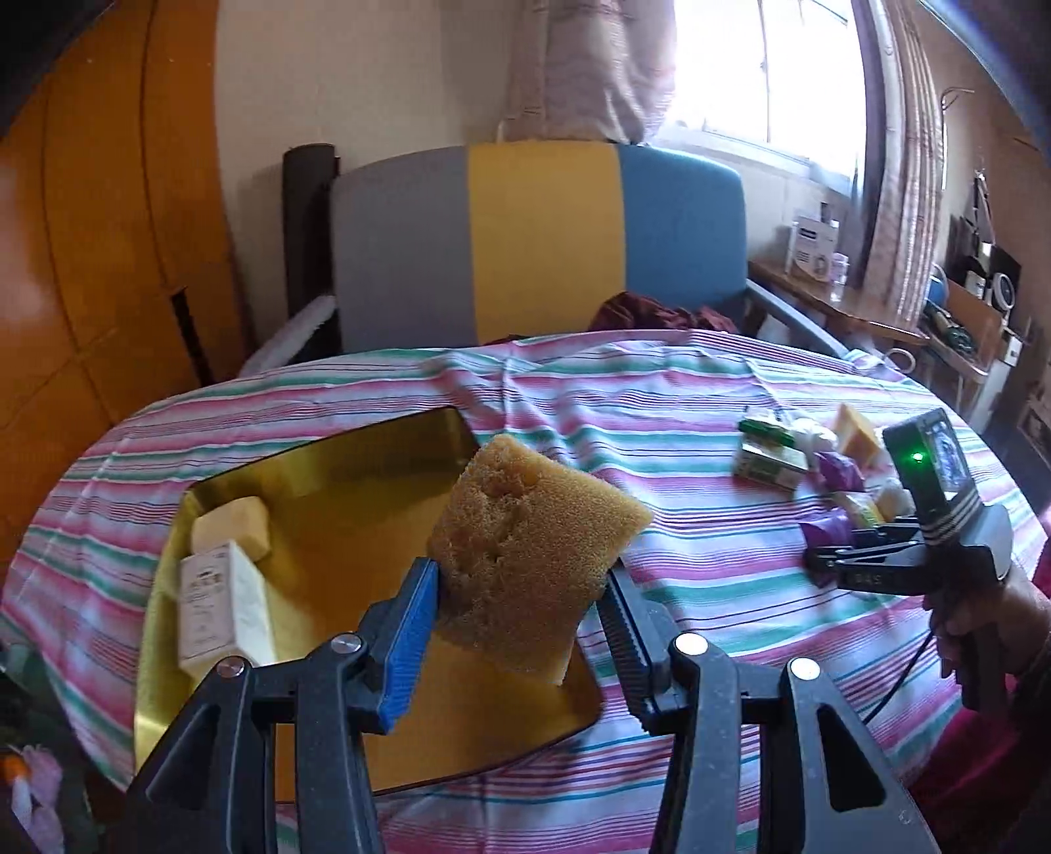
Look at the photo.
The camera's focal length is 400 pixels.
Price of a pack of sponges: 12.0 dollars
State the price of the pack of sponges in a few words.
12.0 dollars
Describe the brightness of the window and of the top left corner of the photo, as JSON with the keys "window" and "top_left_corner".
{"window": "overexposed", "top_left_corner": "dark"}
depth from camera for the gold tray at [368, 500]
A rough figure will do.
Roughly 13 inches
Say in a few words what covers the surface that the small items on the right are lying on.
A striped, multicoloured cloth
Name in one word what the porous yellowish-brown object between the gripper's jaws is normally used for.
Cleaning
